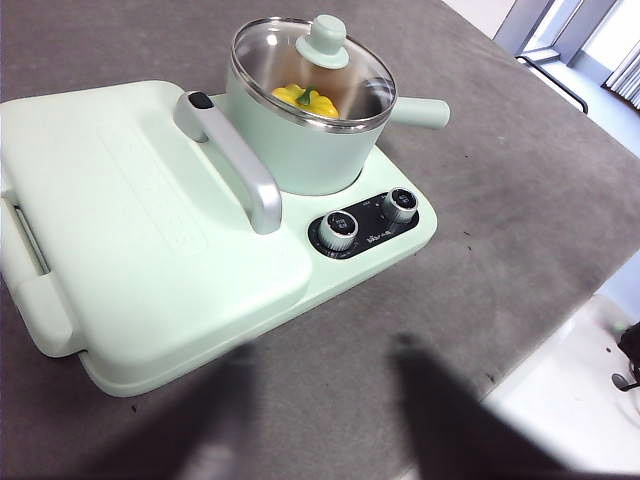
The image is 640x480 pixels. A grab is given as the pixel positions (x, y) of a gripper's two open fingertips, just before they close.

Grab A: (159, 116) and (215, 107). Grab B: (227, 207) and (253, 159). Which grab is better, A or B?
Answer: B

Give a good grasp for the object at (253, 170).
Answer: [[207, 198], [270, 166]]

